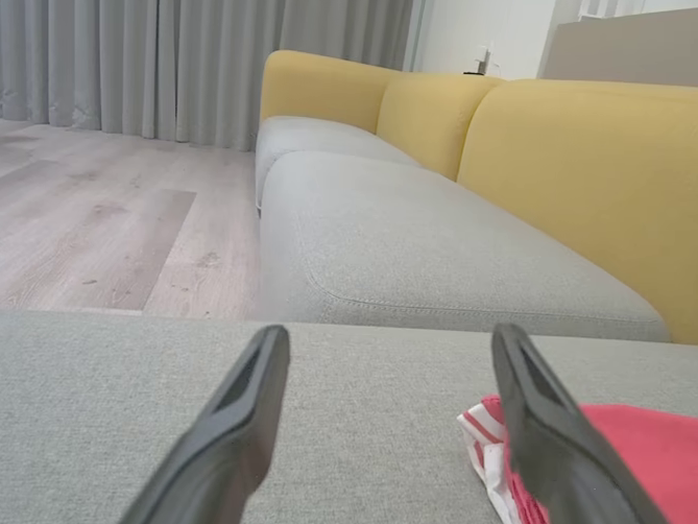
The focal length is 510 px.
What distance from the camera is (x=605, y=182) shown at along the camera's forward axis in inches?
37.79

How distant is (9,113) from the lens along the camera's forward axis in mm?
3302

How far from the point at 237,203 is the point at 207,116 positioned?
152.1 centimetres

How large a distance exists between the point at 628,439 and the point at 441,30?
3047 millimetres

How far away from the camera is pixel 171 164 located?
9.109 feet

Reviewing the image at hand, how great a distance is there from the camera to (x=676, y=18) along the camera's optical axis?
1.237m

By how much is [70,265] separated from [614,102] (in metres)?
1.347

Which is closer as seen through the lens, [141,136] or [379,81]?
[379,81]

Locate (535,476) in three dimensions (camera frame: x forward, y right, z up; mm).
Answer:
(78, 30, -35)

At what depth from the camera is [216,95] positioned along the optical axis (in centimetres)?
349.2

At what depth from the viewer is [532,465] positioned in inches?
3.09

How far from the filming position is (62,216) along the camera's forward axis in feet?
5.685

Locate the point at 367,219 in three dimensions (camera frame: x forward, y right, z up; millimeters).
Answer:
(829, 31, 67)

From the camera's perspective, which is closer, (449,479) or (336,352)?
(449,479)

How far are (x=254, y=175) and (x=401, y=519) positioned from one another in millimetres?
2728

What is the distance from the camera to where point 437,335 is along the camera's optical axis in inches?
17.76

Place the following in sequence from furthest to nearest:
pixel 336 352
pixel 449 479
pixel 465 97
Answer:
pixel 465 97
pixel 336 352
pixel 449 479

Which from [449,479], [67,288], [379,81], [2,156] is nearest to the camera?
[449,479]

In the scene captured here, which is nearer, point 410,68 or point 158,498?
point 158,498

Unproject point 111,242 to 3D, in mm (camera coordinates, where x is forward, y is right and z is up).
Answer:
(1583, -709, 55)

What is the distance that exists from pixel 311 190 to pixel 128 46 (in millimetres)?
2853

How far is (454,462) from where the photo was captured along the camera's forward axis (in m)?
0.267

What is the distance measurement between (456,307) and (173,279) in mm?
975
